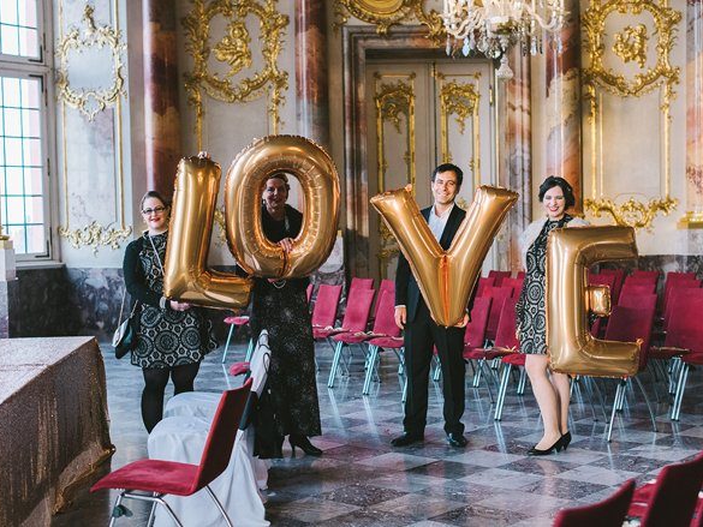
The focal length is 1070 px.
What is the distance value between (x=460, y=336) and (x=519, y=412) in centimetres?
159

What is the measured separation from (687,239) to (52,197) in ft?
26.3

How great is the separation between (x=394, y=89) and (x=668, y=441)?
8.16 metres

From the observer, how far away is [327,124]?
1337 centimetres

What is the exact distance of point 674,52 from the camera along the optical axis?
1370 cm

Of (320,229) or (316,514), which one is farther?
(316,514)

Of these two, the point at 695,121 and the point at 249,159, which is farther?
the point at 695,121

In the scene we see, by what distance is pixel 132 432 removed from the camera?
24.2 feet

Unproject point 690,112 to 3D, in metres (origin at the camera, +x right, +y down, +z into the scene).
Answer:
(4.28, -1.91, 13.55)

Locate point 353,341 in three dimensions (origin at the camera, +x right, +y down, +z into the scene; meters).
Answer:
(0.02, 0.68, 9.27)

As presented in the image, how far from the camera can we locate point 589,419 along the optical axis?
25.0 feet

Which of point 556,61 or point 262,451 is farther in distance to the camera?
point 556,61

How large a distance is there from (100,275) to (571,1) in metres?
6.86

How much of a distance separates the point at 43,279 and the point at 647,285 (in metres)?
7.15

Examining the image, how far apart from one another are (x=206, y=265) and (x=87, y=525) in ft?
5.70

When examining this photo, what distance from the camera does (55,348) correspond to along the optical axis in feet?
19.5

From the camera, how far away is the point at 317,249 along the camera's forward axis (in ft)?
14.0

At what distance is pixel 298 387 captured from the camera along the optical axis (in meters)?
6.30

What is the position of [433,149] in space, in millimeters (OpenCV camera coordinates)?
(1083, -1513, 14212)

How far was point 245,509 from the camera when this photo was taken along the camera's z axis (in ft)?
16.6

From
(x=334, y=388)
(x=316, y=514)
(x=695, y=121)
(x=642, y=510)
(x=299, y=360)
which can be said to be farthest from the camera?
(x=695, y=121)

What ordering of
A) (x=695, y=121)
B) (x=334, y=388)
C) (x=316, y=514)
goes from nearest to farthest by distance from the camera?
1. (x=316, y=514)
2. (x=334, y=388)
3. (x=695, y=121)

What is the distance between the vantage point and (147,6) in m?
13.1
